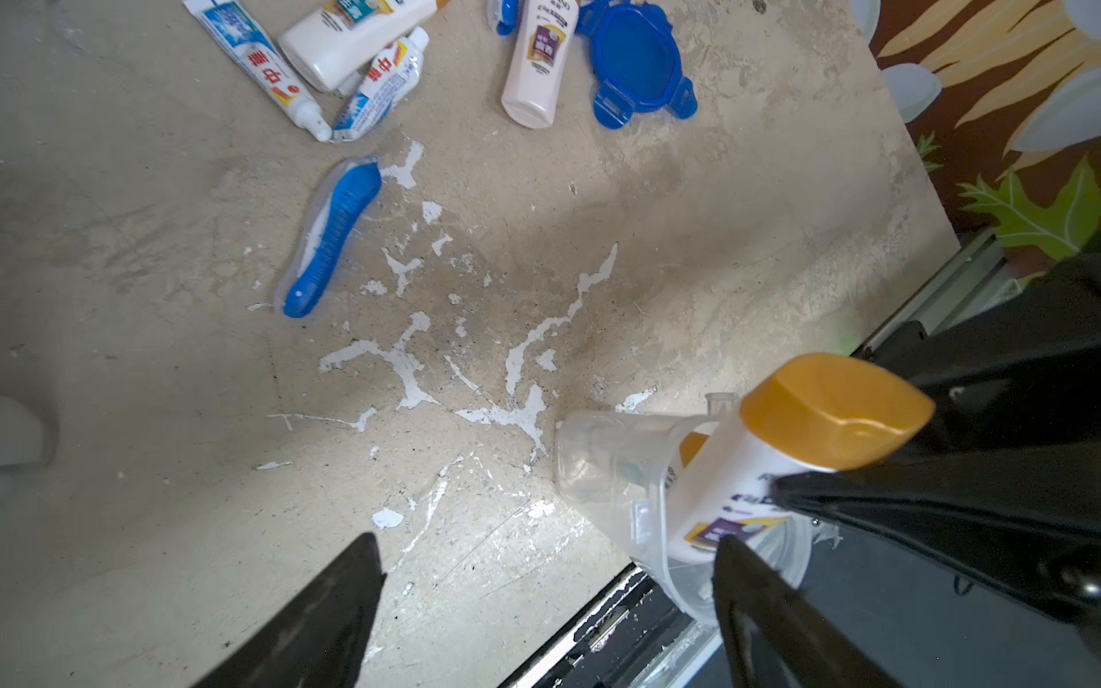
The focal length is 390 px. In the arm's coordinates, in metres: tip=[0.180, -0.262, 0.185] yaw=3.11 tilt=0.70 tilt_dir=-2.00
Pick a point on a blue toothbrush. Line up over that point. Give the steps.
Blue toothbrush: at (333, 238)
Where the gripper would land: (466, 464)
Gap right in the image: about -0.086 m
Gap up in the image: about 0.131 m
Image right, in the arm's axes = (cos(yaw), sin(yaw)) = (cos(3.11), sin(3.11)) = (-1.000, 0.032)
Image up, in the arm's axes = (-sin(yaw), cos(yaw)) = (-0.032, -1.000)
Move = gap right * image right + gap up * image up = -0.086 * (-1.000, 0.032) + 0.131 * (-0.032, -1.000) = (0.082, -0.134) m
Goal = tip + move = (0.180, -0.262) + (0.082, -0.134) = (0.262, -0.396) m
Distance to move = sqrt(0.082^2 + (-0.134)^2) = 0.157 m
Lined up already (within 0.02 m)? 0.157 >= 0.02, so no
